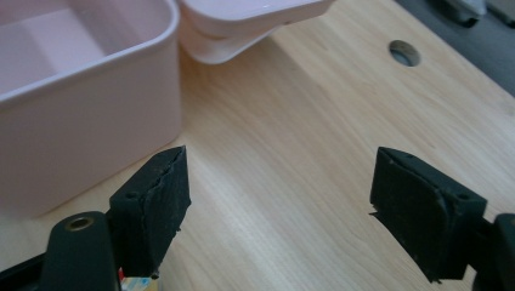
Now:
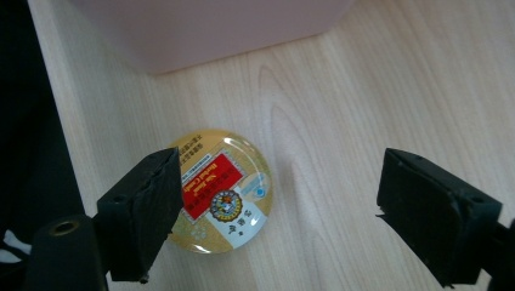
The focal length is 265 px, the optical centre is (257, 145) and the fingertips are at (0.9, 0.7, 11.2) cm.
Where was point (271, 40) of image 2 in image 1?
[137, 153]
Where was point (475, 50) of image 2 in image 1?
[288, 116]
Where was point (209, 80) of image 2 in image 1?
[90, 204]
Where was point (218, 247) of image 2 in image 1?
out of view
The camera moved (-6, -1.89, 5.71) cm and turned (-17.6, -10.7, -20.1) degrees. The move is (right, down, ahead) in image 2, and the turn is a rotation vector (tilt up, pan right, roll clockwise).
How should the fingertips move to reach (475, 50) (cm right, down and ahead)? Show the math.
Match in image 1: (288, 116)
Lens distortion: small
With the camera's turn undone = (288, 116) rotated by (17.6, 10.7, 20.1) degrees = (369, 50)
Shift in x = 369 - 475 = -106 px
Pixels from centre = 369 - 257 = 112 px
Depth = (focal length * move right - pixels from centre * move ahead) / shift = (265 * (-6) - 112 * 5.71) / (-106) = (-1590 - 639.52) / (-106) = -2229.52 / (-106) = 21.0 cm
Right of the camera: about 17.5 cm
Down from the camera: about -7.6 cm
From the fingertips = (right, down, depth) - fingertips = (17.5, -7.6, 21.0) - (0.9, 0.7, 11.2) = (16.6, -8.3, 9.8) cm
Between the fingers? no
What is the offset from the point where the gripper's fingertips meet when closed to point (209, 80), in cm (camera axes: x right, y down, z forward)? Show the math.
Match in image 1: (90, 204)
Lens distortion: small
With the camera's turn undone = (90, 204) rotated by (17.6, 10.7, 20.1) degrees = (155, 74)
Shift in x = 155 - 209 = -54 px
Pixels from centre = 155 - 257 = -102 px
Depth = (focal length * move right - pixels from centre * move ahead) / shift = (265 * (-6) - (-102) * 5.71) / (-54) = (-1590 - (-582.42)) / (-54) = -1007.58 / (-54) = 18.7 cm
Right of the camera = (x - centre x) * depth / focal length = (209 - 257) * 18.7 / 265 = -3.4 cm
Down from the camera = (y - centre y) * depth / focal length = (80 - 145) * 18.7 / 265 = -4.6 cm
From the fingertips = (right, down, depth) - fingertips = (-3.4, -4.6, 18.7) - (0.9, 0.7, 11.2) = (-4.3, -5.3, 7.5) cm
Between the fingers? no
